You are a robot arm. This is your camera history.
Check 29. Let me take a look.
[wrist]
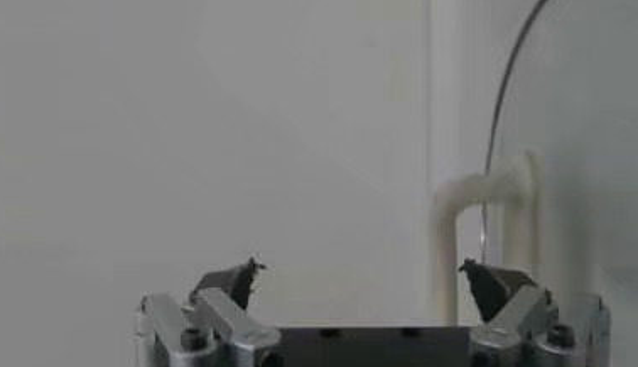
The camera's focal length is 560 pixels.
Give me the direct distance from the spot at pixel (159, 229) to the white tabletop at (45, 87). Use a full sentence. The Euclidean distance from the spot at pixel (159, 229) to the white tabletop at (45, 87) measures 19.0 cm.
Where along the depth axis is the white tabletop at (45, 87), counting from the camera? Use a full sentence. The white tabletop at (45, 87) has a depth from the camera of 57.8 cm.
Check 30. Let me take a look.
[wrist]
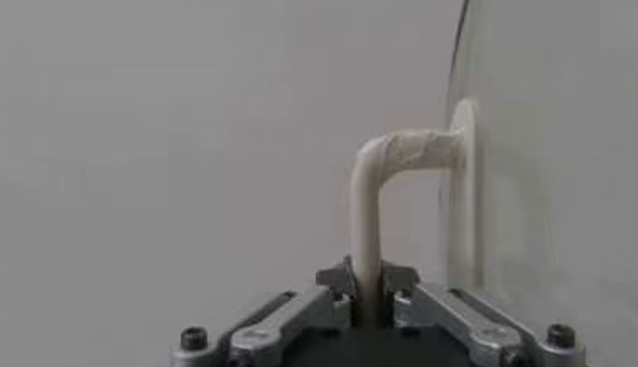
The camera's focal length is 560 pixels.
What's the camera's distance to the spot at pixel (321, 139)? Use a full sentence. The spot at pixel (321, 139) is at a depth of 54.2 cm.
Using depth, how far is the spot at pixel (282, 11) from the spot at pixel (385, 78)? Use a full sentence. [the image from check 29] In the real scene, the spot at pixel (282, 11) and the spot at pixel (385, 78) are separated by 13.6 cm, point to point.
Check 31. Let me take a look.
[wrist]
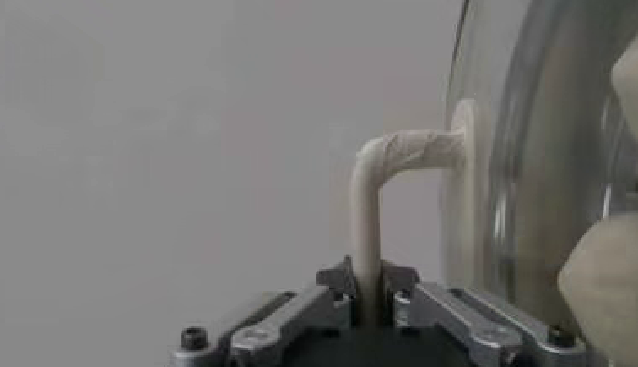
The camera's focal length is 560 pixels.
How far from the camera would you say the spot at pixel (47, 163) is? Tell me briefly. The spot at pixel (47, 163) sits 52.4 cm from the camera.
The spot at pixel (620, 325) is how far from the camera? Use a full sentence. The spot at pixel (620, 325) has a depth from the camera of 24.9 cm.
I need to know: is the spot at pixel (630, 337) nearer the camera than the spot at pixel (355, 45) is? Yes.
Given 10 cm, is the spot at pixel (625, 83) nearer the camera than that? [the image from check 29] No.
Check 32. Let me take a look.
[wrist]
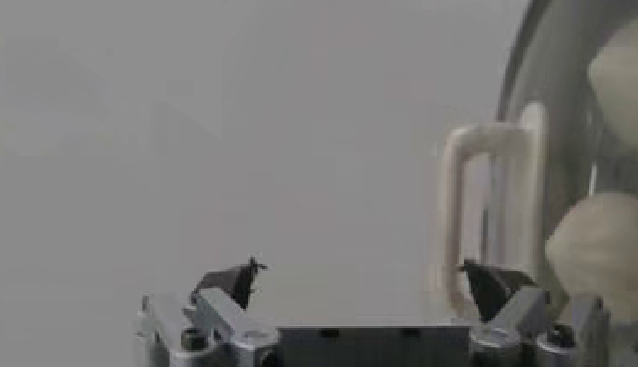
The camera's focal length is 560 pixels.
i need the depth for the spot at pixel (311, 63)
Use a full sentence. The spot at pixel (311, 63) has a depth from the camera of 61.5 cm.
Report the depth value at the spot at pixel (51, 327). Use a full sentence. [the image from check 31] The range from the camera to the spot at pixel (51, 327) is 51.2 cm.
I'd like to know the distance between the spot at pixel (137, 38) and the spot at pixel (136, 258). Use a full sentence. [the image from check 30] distance from the spot at pixel (137, 38) to the spot at pixel (136, 258) is roughly 22.1 cm
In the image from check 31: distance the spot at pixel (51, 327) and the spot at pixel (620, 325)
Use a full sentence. Going straight from the spot at pixel (51, 327) to the spot at pixel (620, 325) covers 46.3 cm.
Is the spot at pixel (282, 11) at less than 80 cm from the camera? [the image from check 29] Yes.
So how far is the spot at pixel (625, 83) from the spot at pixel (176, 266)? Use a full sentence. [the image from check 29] From the spot at pixel (625, 83) to the spot at pixel (176, 266) it is 48.7 cm.
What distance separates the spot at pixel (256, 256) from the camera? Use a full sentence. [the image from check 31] In camera coordinates, the spot at pixel (256, 256) has a depth of 53.5 cm.
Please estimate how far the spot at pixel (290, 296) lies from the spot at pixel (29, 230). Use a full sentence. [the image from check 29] The Euclidean distance from the spot at pixel (290, 296) to the spot at pixel (29, 230) measures 28.2 cm.
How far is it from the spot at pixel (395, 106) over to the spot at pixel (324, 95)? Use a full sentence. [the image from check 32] From the spot at pixel (395, 106) to the spot at pixel (324, 95) it is 8.0 cm.
